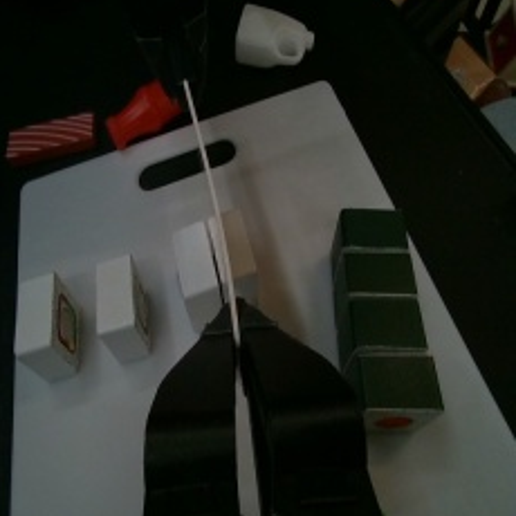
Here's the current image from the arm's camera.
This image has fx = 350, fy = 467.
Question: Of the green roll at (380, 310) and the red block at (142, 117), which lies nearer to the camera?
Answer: The green roll.

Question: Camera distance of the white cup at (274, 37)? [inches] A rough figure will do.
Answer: About 12 in.

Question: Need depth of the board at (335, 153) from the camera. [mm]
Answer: About 272 mm.

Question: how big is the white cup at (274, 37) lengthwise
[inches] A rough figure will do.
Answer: About 3 in.

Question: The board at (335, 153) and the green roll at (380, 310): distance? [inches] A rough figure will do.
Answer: About 5 in.

